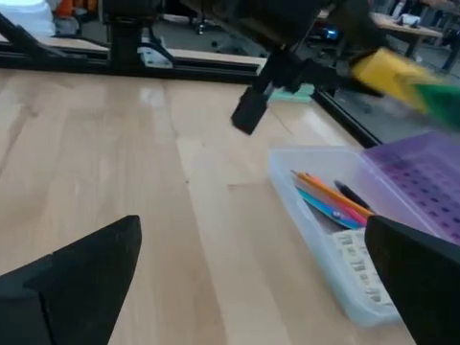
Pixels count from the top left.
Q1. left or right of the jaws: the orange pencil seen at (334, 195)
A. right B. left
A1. A.

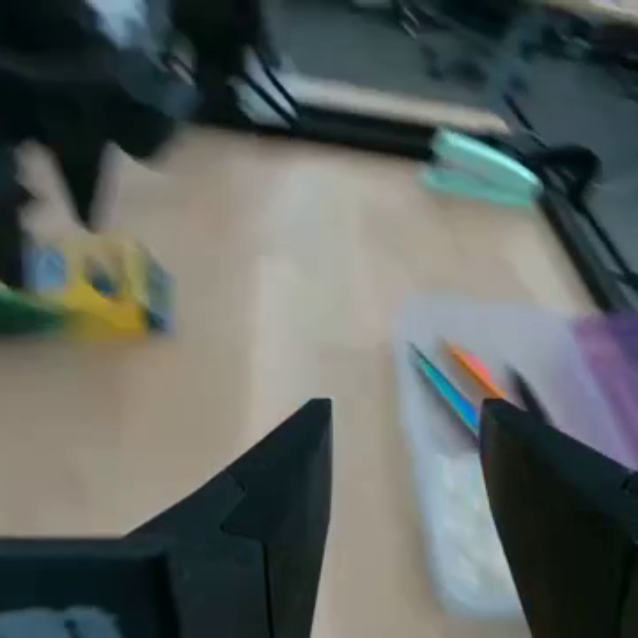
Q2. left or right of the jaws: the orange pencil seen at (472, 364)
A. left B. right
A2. B.

